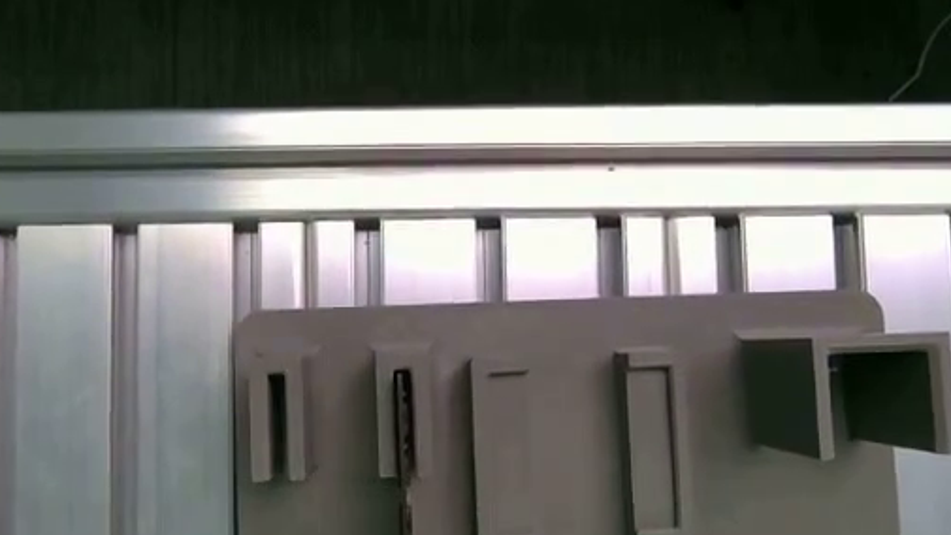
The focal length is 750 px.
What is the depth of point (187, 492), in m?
0.238
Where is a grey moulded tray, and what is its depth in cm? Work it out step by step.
Position in the image: (663, 471)
Opposite edges: (238, 527), (897, 517)
Apparent span = √((897 − 238)² + (527 − 517)²) = 659 px
True span ≈ 20.8 cm
Depth = focal length × true span / apparent span = 750 × 20.8 / 659 = 23.7 cm
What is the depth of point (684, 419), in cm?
22.4
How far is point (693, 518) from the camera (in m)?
0.232
